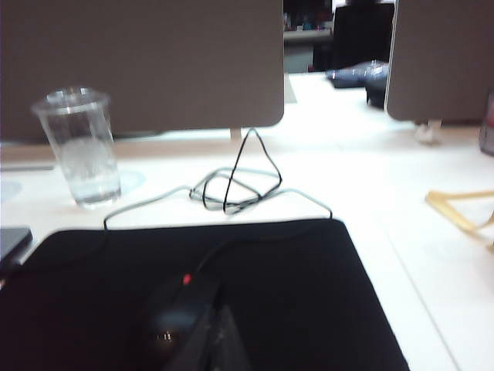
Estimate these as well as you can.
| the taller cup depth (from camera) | 453 mm |
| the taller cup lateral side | left |
